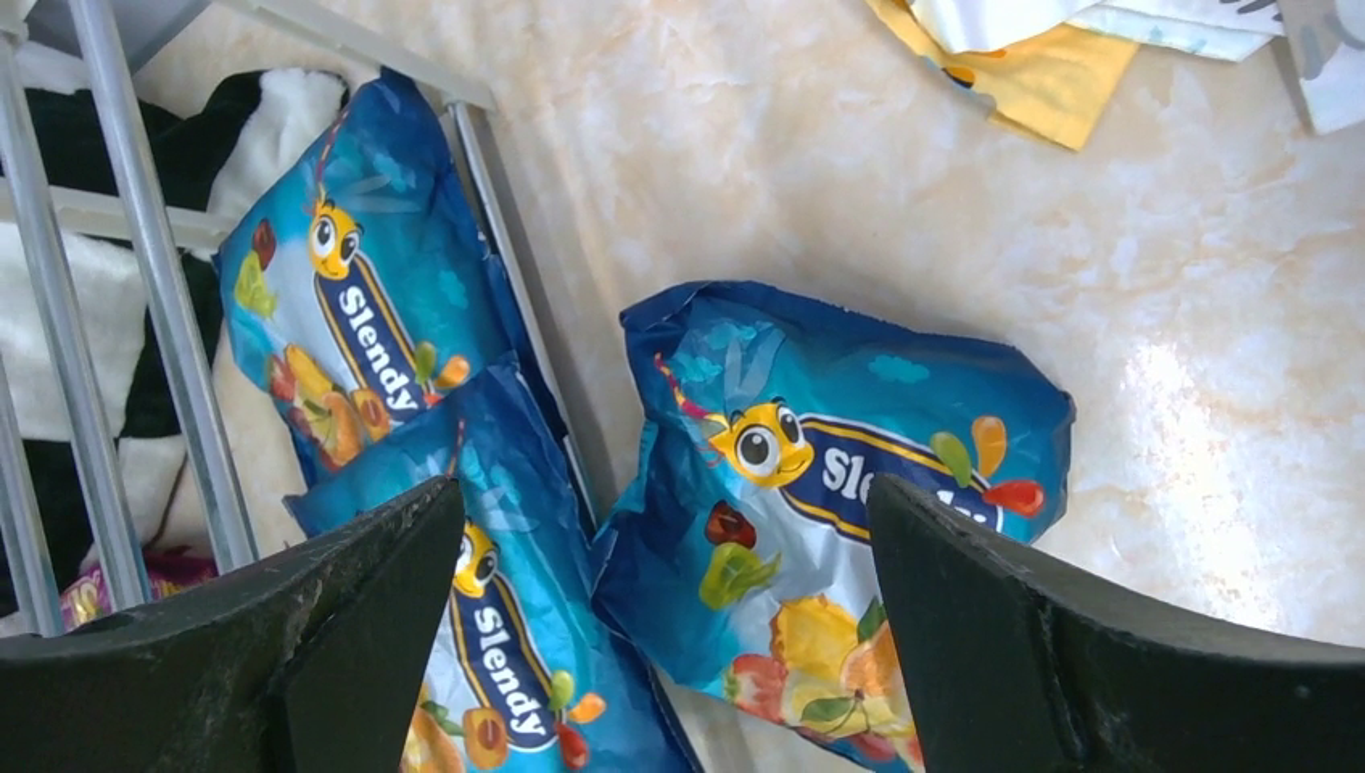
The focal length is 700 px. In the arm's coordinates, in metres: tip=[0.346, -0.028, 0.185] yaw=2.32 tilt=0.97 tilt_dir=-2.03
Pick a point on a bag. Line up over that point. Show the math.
Bag: at (808, 398)
Spot straight below the gripper: (809, 452)
Offset right in the image ≈ 0.000 m
Offset up in the image ≈ 0.019 m
Image right, in the arm's axes = (cos(yaw), sin(yaw)) = (cos(2.32), sin(2.32)) = (-0.681, 0.732)
Image up, in the arm's axes = (-sin(yaw), cos(yaw)) = (-0.732, -0.681)
Move = offset right × image right + offset up × image up = 0.000 × (-0.681, 0.732) + 0.019 × (-0.732, -0.681) = (-0.014, -0.013) m
Goal = tip + move = (0.346, -0.028) + (-0.014, -0.013) = (0.332, -0.041) m
Distance to move = √((-0.014)² + (-0.013)²) = 0.019 m
Lined up already (within 0.02 m)? 0.019 < 0.02, so yes
